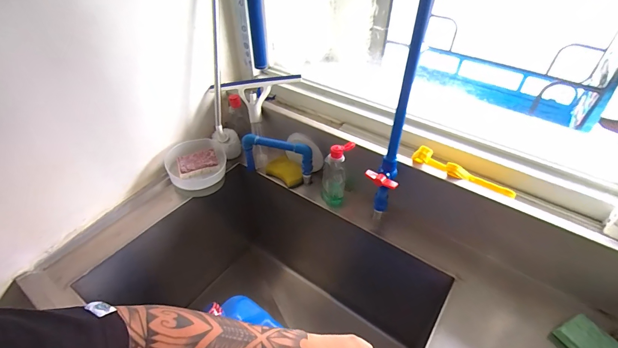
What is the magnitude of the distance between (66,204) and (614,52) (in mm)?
2558

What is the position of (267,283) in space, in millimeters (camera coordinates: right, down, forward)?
(-132, 348, 1027)

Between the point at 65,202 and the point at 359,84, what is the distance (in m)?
0.941

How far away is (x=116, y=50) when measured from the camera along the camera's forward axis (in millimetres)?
649

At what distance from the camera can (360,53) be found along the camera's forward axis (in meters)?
1.123

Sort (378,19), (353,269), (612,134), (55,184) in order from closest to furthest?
(55,184), (353,269), (378,19), (612,134)

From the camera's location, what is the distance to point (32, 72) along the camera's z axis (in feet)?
1.715

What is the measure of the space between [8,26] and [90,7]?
4.74 inches

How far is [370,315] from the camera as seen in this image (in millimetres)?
911

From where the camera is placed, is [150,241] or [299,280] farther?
[299,280]

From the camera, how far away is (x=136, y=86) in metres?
0.765

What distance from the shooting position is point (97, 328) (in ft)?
1.032

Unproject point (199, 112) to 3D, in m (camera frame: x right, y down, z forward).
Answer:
(-0.299, -0.166, 0.876)

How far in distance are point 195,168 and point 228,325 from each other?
1.545ft

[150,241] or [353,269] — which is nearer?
[150,241]

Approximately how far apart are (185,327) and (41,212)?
18.76 inches

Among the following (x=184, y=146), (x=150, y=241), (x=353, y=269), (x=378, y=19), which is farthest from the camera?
(x=378, y=19)

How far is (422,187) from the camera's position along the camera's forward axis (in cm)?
73.3

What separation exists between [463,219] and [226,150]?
1.970 feet

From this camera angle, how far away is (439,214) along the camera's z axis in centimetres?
73.7

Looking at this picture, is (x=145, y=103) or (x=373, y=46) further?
(x=373, y=46)

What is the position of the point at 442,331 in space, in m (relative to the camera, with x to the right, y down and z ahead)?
(0.233, 0.273, 0.560)

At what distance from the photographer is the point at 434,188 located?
0.726 m
